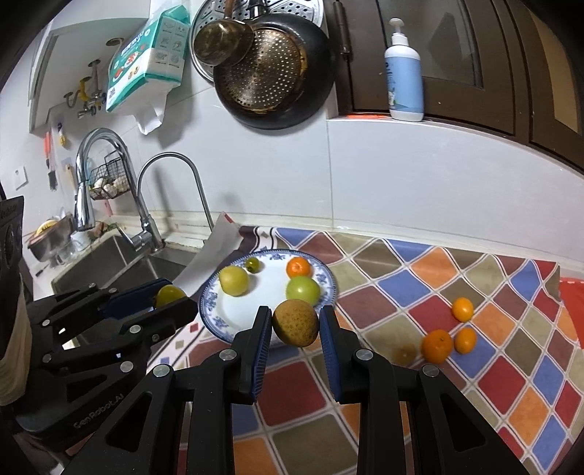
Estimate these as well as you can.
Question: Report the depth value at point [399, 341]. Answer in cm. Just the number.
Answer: 25.1

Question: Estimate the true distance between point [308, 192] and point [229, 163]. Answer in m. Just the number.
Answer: 0.182

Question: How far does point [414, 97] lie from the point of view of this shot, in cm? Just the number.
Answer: 25.0

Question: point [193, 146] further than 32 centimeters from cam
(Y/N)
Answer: Y.

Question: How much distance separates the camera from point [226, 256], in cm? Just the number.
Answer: 44.9

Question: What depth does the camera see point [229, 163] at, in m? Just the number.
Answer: 0.437

